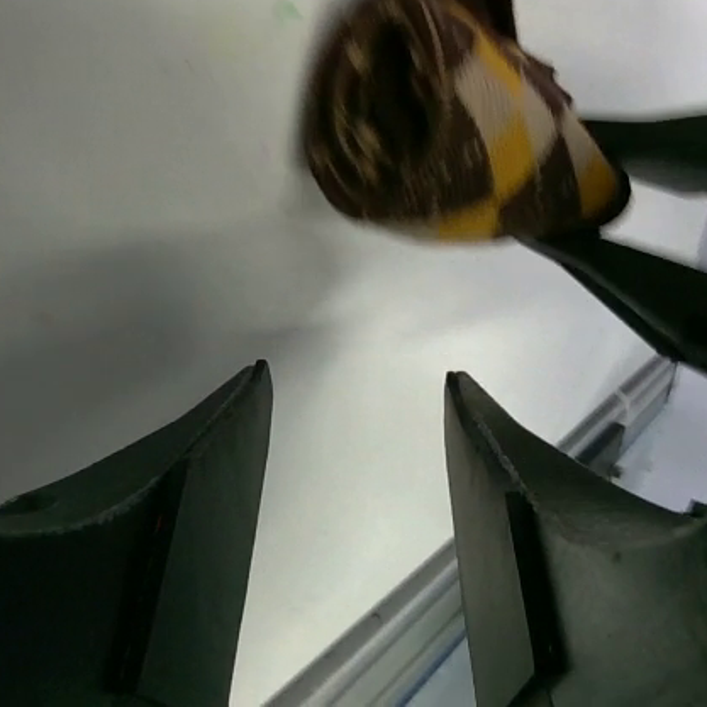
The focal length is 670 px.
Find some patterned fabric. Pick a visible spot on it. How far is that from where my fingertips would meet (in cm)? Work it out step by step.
Where the fingertips would meet: at (355, 383), depth ≈ 14.9 cm
Patterned fabric: at (446, 138), depth ≈ 12.3 cm
Forward = object depth - fingertip depth = 12.3 - 14.9 = -2.6 cm
Right of the fingertips ≈ 1.8 cm
Down from the fingertips ≈ -4.8 cm
Total distance = √(forward² + right² + down²) = √((-2.6)² + 1.8² + (-4.8)²) = 5.7 cm
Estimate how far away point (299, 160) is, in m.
0.157
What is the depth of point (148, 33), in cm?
11.8
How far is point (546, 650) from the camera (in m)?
0.062
